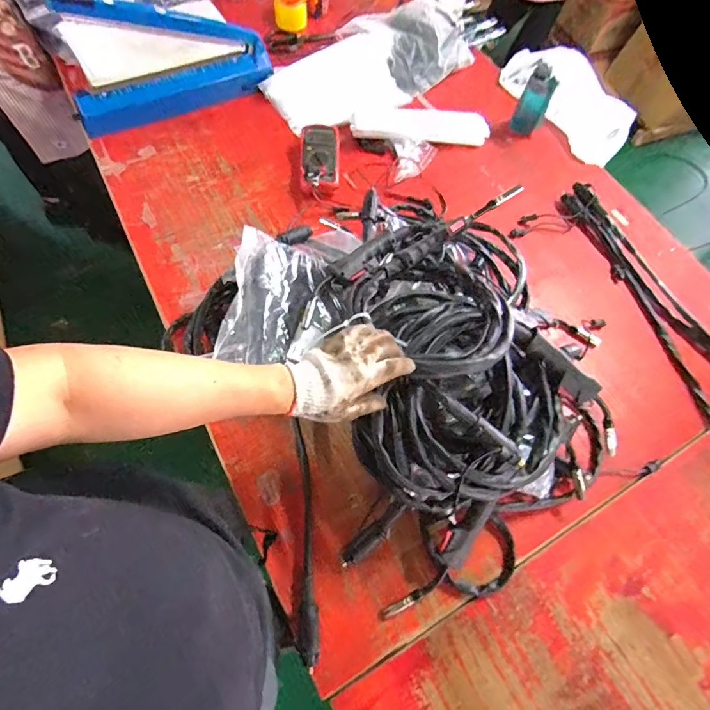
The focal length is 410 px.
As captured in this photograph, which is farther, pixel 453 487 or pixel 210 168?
pixel 210 168

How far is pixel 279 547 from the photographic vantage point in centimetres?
70.7

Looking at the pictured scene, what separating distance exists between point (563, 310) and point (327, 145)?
2.305ft

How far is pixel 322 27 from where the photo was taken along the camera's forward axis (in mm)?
1353

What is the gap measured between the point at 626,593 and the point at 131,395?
0.827m

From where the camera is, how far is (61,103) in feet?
3.950

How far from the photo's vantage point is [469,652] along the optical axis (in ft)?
2.141

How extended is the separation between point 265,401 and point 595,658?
678 millimetres

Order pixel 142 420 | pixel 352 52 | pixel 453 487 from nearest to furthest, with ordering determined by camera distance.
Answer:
pixel 142 420 < pixel 453 487 < pixel 352 52

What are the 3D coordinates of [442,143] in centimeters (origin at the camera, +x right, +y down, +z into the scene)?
(23.9, -57.8, 111.8)

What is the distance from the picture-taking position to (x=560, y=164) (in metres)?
1.100

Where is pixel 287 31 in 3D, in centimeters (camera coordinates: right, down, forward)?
(-21.0, -100.8, 127.3)

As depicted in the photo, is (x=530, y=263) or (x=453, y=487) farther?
(x=530, y=263)

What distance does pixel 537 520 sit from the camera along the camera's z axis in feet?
2.408

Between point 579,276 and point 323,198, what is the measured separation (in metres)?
0.648

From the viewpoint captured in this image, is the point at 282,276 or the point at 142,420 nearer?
the point at 142,420

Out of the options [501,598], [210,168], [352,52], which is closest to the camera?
[501,598]

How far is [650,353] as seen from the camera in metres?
0.931

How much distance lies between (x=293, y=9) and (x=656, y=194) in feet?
6.766

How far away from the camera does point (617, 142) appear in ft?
3.918

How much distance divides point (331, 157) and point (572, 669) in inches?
44.25

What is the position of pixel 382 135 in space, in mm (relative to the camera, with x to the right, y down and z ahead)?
(74, -581, 1086)

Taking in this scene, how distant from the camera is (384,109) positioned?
1219 mm
